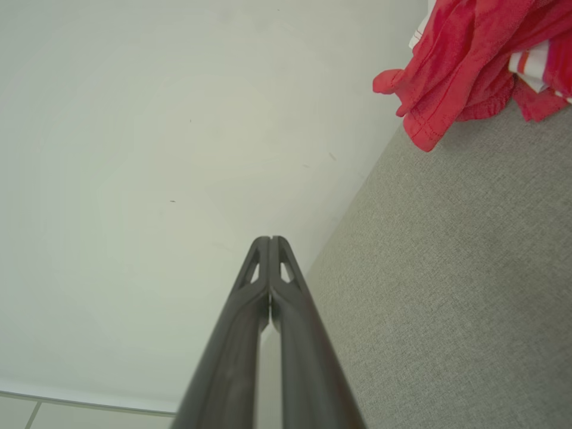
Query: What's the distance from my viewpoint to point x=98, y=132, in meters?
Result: 0.452
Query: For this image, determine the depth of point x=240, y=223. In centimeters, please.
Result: 57.2
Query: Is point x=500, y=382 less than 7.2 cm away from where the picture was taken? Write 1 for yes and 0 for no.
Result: 0
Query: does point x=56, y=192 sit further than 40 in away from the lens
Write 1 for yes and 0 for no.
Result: 0
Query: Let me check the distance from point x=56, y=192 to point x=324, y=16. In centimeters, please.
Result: 52.2
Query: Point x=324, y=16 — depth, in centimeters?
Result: 38.2
